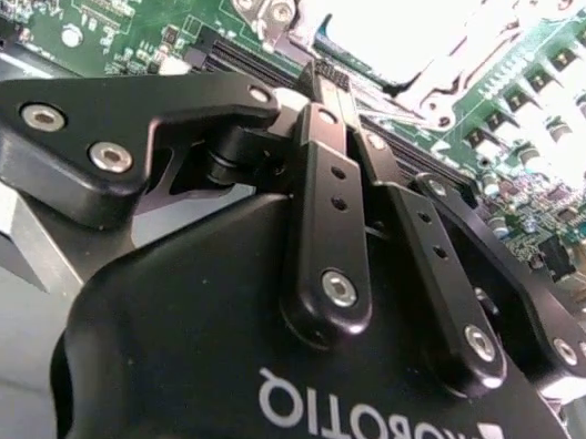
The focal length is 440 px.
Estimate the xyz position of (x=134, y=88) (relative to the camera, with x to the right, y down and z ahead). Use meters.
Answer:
(-0.036, -0.030, 0.099)

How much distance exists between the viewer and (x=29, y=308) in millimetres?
112

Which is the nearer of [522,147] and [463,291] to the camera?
[463,291]

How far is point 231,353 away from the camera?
0.064 meters

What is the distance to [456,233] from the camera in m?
0.123

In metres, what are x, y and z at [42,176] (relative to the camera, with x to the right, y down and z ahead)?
(-0.045, -0.008, 0.076)

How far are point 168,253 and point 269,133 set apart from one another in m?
0.061

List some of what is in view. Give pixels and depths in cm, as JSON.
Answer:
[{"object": "cpu cover", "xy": [294, 6], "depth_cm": 14.1}, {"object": "glaring bright square", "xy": [416, 12], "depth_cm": 14.1}]

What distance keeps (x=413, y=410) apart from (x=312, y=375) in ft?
0.060

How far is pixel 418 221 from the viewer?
0.347 feet

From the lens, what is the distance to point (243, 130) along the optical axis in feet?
0.392

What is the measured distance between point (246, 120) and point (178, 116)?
2.3 cm

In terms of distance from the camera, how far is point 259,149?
12.4 centimetres

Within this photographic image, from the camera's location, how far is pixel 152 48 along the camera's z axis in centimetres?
15.7

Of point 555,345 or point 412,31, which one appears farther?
point 412,31

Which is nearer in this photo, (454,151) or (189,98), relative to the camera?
(189,98)

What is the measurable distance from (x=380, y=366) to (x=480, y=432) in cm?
2.0

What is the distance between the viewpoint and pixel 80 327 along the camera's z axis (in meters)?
0.061
